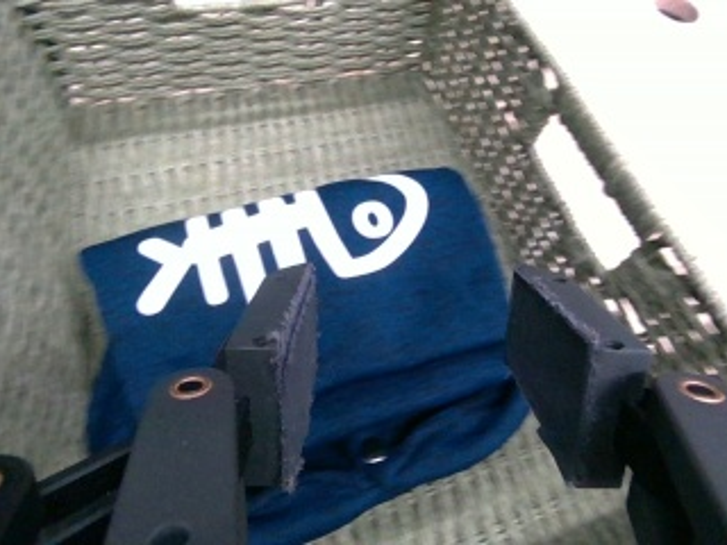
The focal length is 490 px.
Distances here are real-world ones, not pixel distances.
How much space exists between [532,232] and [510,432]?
0.396 ft

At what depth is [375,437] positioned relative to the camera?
0.21 meters

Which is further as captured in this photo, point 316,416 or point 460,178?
point 460,178

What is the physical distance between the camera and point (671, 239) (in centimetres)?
19.1

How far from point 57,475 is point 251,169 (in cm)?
28.6

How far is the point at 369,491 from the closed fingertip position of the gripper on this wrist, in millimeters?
126

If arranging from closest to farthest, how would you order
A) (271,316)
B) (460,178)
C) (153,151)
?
(271,316), (460,178), (153,151)

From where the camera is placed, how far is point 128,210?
12.03 inches

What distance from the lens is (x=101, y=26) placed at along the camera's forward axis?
0.29m

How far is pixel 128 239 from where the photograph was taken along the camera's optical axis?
9.57 inches

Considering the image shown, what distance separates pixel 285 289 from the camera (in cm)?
9.4

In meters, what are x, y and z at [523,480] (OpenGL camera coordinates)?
(0.082, -0.107, -0.251)

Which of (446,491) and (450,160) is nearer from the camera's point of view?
(446,491)

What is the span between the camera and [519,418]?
218 mm

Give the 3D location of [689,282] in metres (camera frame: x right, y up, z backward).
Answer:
(0.125, -0.004, -0.186)

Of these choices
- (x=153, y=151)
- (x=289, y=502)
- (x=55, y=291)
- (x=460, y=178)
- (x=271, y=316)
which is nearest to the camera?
(x=271, y=316)

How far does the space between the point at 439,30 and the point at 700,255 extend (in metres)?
0.24

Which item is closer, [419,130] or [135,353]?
[135,353]

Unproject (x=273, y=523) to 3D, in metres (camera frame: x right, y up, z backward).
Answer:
(-0.036, -0.100, -0.195)

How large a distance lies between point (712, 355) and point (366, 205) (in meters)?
0.17

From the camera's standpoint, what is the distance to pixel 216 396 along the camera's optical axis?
6.7 cm

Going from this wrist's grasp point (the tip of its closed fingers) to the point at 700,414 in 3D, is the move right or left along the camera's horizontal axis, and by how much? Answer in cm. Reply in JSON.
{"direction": "right", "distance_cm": 3.1}

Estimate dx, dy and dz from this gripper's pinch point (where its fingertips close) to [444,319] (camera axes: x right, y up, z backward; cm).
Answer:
(2.8, -1.5, -12.6)

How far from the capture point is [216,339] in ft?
0.75

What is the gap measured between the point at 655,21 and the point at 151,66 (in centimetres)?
45.5

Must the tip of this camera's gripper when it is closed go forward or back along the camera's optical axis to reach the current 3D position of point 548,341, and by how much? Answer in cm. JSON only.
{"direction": "back", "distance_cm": 2.9}

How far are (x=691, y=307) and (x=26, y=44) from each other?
0.35m
